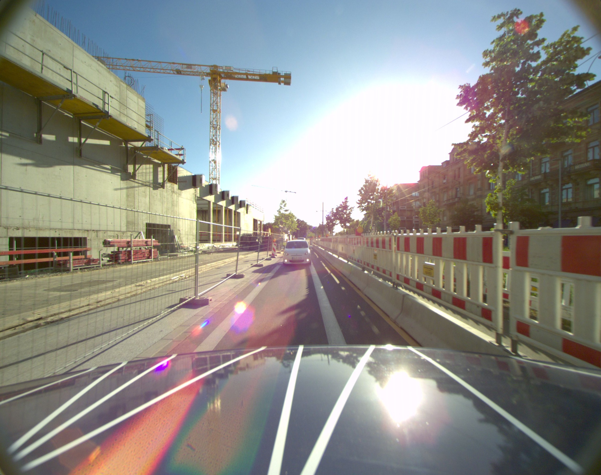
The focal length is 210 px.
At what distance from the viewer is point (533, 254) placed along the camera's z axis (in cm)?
1312

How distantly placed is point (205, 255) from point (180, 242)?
8.60 ft

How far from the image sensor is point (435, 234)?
5367cm

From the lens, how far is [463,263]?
2287mm

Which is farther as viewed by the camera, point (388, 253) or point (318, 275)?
point (318, 275)

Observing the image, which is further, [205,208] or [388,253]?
[205,208]

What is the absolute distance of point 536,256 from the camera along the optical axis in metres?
12.7

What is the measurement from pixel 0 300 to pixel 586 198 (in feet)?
138

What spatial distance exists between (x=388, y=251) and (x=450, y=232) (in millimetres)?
48044

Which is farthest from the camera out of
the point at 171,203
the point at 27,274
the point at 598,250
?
the point at 598,250

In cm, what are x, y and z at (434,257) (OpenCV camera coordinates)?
(180, 24, 286)

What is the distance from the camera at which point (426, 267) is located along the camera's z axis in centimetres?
302

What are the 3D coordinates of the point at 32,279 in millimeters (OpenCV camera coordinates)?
(-9970, 1451, 7805)

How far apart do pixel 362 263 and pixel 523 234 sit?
117 ft

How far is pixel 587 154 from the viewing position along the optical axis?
884 inches

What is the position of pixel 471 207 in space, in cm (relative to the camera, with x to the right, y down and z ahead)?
(2535, -485, 3158)

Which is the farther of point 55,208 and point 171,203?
point 171,203

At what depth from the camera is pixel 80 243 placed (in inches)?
568

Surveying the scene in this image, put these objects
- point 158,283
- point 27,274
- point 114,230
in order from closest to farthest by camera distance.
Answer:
1. point 158,283
2. point 27,274
3. point 114,230

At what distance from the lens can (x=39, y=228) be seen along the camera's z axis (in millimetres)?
9426

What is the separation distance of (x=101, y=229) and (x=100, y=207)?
122 cm

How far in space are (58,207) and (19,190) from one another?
1392 mm

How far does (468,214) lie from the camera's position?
3184 cm
